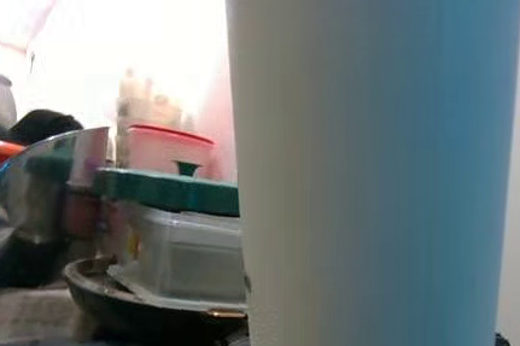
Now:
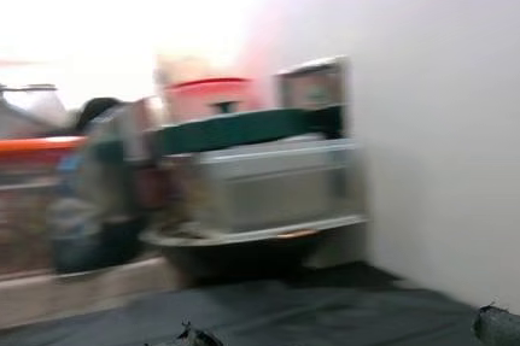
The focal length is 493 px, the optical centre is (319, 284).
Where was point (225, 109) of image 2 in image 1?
[187, 170]
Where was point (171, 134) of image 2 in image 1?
[127, 180]
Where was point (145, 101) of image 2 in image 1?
[104, 132]
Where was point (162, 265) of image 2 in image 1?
[66, 299]
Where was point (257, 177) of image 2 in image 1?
[205, 248]
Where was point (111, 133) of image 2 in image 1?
[56, 151]
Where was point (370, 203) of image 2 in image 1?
hidden
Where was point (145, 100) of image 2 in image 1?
[104, 131]
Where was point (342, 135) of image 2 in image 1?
hidden
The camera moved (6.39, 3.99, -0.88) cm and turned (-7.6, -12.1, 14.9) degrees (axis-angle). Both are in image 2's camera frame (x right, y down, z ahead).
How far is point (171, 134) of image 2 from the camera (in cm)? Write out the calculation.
In image 1: (127, 180)
Lens distortion: small
With the camera's turn undone = (127, 180) rotated by (7.6, 12.1, -14.9) degrees = (207, 158)
Parallax in x = 207 - 171 = 36 px
Pixels from centre = 207 - 319 = -112 px
Depth = (focal length × move right - pixels from centre × move ahead) / parallax = (493 × 6.39 - (-112) × (-0.88)) / 36 = (3150.27 - 98.56) / 36 = 3051.71 / 36 = 84.8 cm
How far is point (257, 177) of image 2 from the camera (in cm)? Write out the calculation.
In image 1: (205, 248)
Lens distortion: small
With the camera's turn undone = (205, 248) rotated by (7.6, 12.1, -14.9) degrees = (295, 201)
Parallax in x = 295 - 257 = 38 px
Pixels from centre = 295 - 319 = -24 px
Depth = (focal length × move right - pixels from centre × move ahead) / parallax = (493 × 6.39 - (-24) × (-0.88)) / 38 = (3150.27 - 21.12) / 38 = 3129.15 / 38 = 82.3 cm
